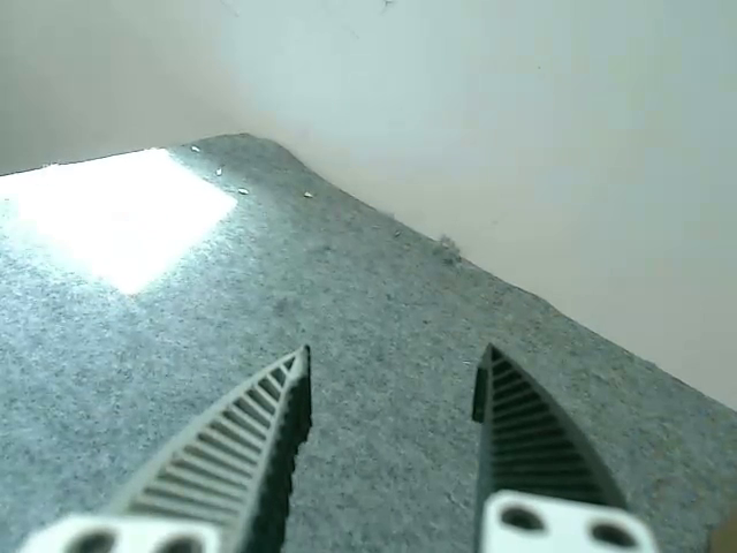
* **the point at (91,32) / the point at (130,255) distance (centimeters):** 54
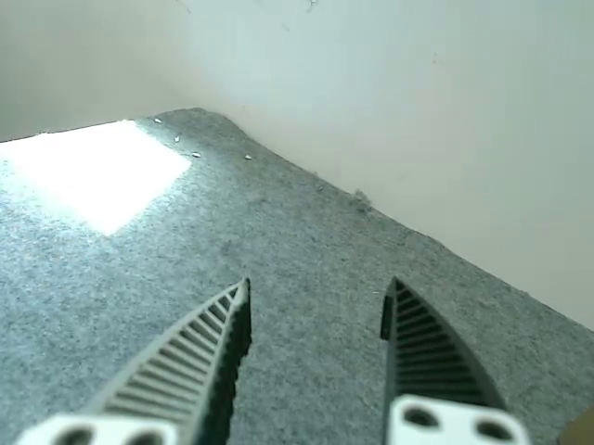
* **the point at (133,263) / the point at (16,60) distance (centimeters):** 79
